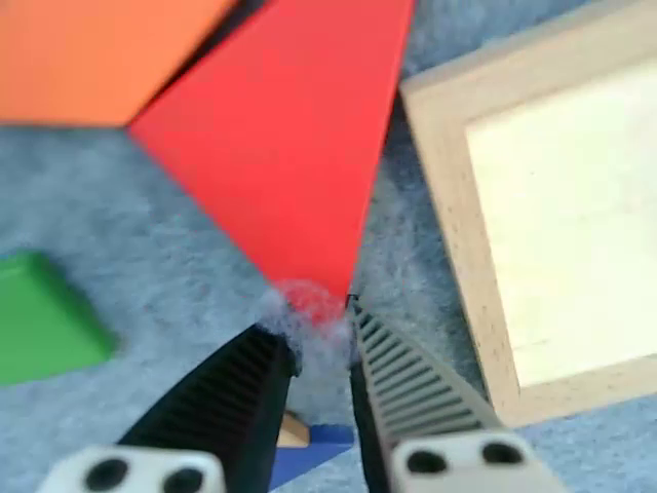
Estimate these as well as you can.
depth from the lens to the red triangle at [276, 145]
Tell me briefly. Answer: Maybe 0.090 m.
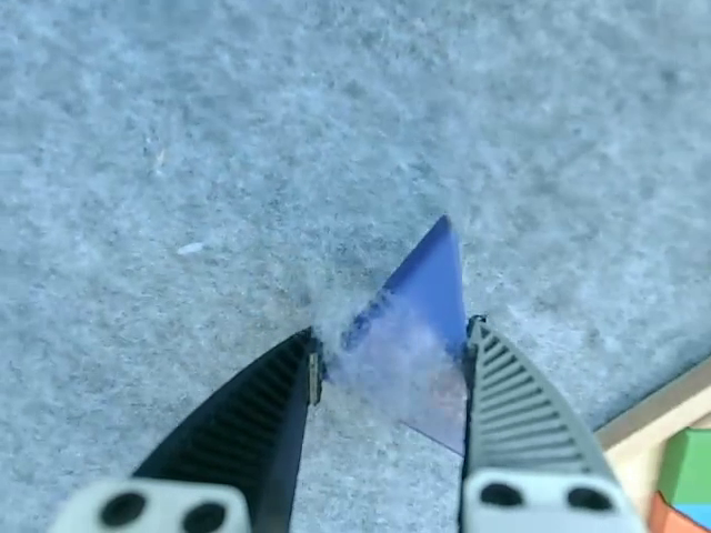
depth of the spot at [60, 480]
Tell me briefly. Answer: Maybe 0.189 m.
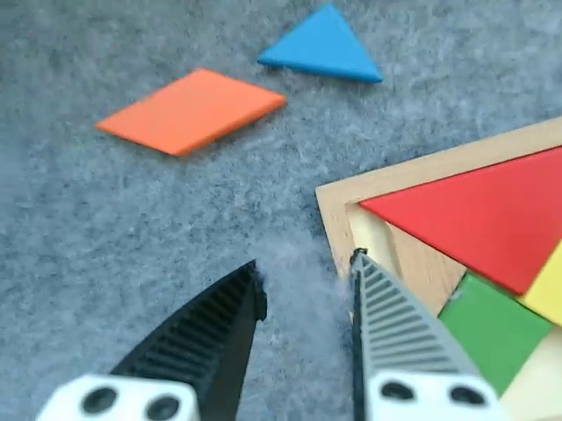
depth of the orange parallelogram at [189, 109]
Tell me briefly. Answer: Maybe 0.150 m.
